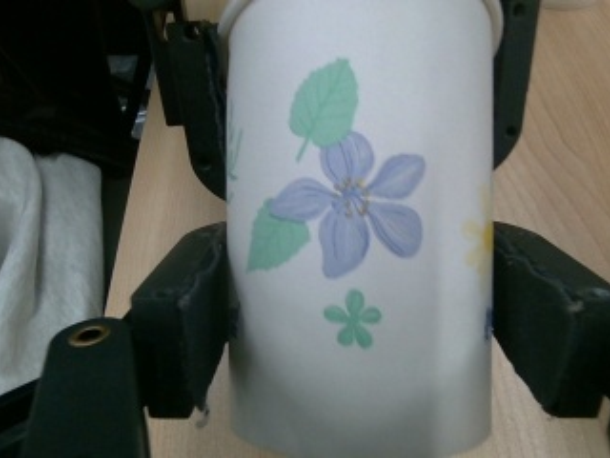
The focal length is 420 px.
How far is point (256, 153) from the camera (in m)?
0.069
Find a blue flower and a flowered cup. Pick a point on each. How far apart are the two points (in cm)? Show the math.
Blue flower: pixel (349, 207), depth: about 6.5 cm
Flowered cup: pixel (359, 126), depth: about 6.4 cm
Gap across the image: about 1.2 cm
Depth gap = 6.5 - 6.4 = 0.1 cm
Distance = sqrt(gap across the image^2 + depth gap^2) = sqrt(1.2^2 + 0.1^2) = 1.2 cm
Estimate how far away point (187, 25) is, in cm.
8.3
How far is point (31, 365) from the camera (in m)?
0.190
